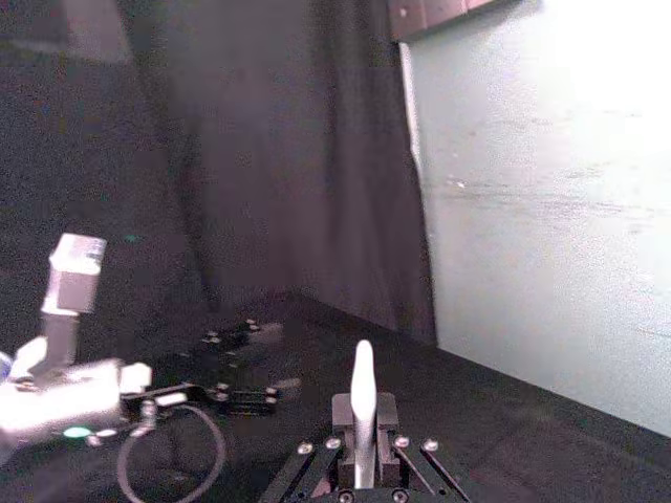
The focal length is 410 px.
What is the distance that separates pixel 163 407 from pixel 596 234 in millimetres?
657

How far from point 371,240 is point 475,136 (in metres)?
0.30

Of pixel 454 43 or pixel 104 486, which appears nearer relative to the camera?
pixel 104 486

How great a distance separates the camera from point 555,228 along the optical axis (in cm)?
69.9

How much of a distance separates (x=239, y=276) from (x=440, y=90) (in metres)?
0.55

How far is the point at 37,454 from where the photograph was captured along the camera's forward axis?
0.47 metres

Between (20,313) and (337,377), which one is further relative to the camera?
(20,313)

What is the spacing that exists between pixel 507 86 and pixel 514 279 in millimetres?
349

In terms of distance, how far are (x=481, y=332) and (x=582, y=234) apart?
1.013 ft

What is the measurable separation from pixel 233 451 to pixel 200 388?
0.408 ft

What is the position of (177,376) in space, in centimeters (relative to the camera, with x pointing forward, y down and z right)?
(36.9, 11.2, -14.1)

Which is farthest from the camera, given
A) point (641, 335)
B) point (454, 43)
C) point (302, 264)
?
point (302, 264)

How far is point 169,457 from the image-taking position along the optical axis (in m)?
0.44

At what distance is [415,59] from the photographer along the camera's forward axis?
826mm

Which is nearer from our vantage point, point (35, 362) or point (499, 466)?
point (35, 362)

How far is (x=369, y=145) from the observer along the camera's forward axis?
862mm

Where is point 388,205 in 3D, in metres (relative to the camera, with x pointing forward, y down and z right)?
(0.891, -0.100, 0.115)

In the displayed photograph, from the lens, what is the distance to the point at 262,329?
436 millimetres

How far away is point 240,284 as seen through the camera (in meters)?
0.86

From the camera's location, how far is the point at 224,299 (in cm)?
85.1

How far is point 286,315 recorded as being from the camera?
0.77 meters

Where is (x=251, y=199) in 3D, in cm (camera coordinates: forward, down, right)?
(82.8, -10.5, -16.8)

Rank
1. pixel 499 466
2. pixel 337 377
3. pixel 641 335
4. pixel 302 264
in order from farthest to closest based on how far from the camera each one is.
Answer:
pixel 302 264, pixel 641 335, pixel 337 377, pixel 499 466
